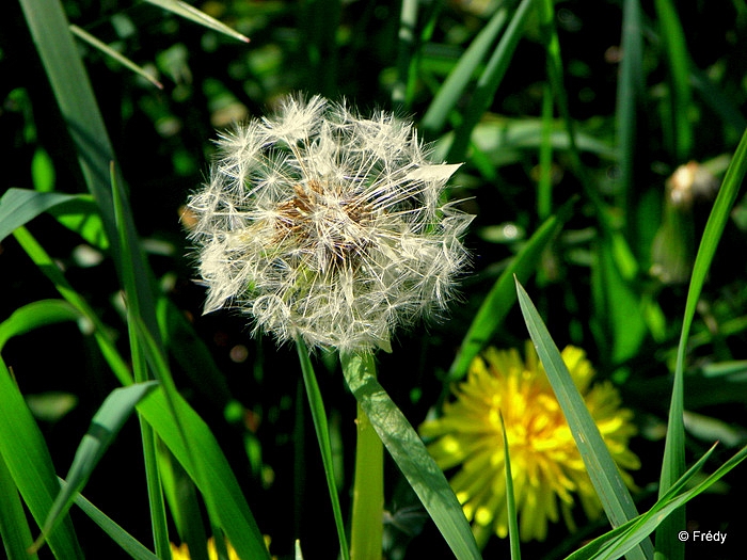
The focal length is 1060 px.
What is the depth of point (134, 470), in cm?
20.8
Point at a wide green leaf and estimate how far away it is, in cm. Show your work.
Position in the image: (411, 457)
Opposite edges: (345, 354), (475, 557)
Apparent size = √((475 - 345)² + (557 - 354)²) = 241 px
Actual size ≈ 3.6 cm
Distance = focal length × actual size / apparent size = 1060 × 3.6 / 241 = 15.8 cm
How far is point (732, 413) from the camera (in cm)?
22.2
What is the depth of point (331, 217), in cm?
16.6
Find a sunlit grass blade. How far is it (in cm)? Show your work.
Position in the image: (582, 424)
Opposite edges: (515, 283), (644, 558)
Apparent size = √((644 - 515)² + (558 - 283)²) = 304 px
Actual size ≈ 4.4 cm
Distance = focal length × actual size / apparent size = 1060 × 4.4 / 304 = 15.3 cm
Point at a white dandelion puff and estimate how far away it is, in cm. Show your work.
Position in the image: (329, 226)
Opposite edges: (194, 194), (465, 260)
Apparent size = √((465 - 194)² + (260 - 194)²) = 279 px
Actual size ≈ 4.4 cm
Distance = focal length × actual size / apparent size = 1060 × 4.4 / 279 = 16.7 cm
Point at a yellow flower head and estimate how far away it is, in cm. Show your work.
Position in the image: (525, 438)
Opposite edges: (444, 468), (619, 402)
Apparent size = √((619 - 444)² + (468 - 402)²) = 187 px
Actual size ≈ 3.4 cm
Distance = focal length × actual size / apparent size = 1060 × 3.4 / 187 = 19.3 cm
